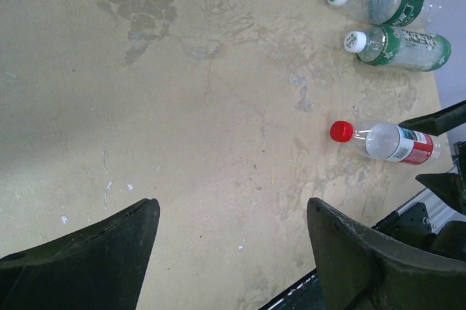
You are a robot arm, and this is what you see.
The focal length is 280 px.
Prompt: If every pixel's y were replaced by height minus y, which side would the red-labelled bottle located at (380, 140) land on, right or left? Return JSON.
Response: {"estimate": "right"}

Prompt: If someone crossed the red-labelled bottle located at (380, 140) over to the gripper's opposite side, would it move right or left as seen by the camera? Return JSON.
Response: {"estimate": "left"}

